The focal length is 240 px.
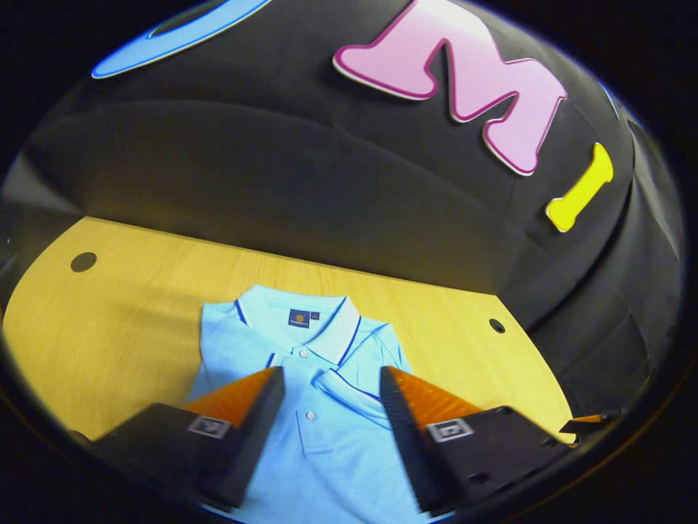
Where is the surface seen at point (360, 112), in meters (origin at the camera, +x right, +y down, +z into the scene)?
(0.014, -0.177, 0.196)

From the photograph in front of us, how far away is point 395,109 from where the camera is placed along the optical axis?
0.20 metres

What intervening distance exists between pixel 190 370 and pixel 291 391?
110 millimetres

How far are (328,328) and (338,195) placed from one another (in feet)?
0.62

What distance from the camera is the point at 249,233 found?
0.32 m

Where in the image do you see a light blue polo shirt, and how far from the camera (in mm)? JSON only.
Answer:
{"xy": [316, 429], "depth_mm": 167}

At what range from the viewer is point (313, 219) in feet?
1.02

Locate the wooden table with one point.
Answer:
(111,327)

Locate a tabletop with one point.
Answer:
[83,262]

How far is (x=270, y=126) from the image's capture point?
0.642ft

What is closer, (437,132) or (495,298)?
(437,132)

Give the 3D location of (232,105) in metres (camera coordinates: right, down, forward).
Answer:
(-0.116, -0.184, 0.165)

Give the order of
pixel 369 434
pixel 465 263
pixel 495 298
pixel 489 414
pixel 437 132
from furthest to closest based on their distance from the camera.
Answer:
pixel 495 298 > pixel 465 263 > pixel 437 132 > pixel 369 434 > pixel 489 414

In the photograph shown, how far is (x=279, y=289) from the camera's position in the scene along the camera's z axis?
32.0 cm

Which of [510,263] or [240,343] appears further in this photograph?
[510,263]

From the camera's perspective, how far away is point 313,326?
0.915 feet

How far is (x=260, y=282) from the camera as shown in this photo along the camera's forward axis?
317 mm

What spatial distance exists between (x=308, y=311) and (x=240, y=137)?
257 mm

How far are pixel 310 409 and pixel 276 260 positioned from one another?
266 mm

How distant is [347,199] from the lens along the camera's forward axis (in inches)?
11.39
